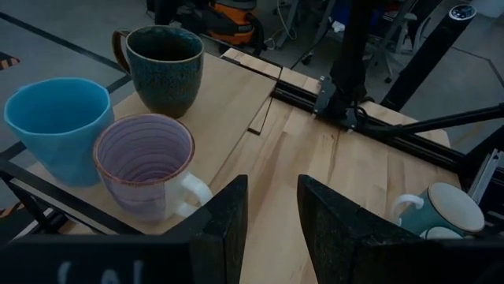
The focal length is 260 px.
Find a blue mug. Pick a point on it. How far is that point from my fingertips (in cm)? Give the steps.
Where the fingertips would meet: pixel (277, 189), depth ≈ 11.0 cm
Blue mug: pixel (58, 113), depth ≈ 27.9 cm
Forward = object depth - fingertip depth = 27.9 - 11.0 = 16.9 cm
Right of the fingertips ≈ -22.5 cm
Down from the fingertips ≈ -5.3 cm
Straight-line distance = √(forward² + right² + down²) = √(16.9² + (-22.5)² + (-5.3)²) = 28.6 cm
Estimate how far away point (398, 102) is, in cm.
181.5
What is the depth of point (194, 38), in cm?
34.0
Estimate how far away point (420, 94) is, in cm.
269.9
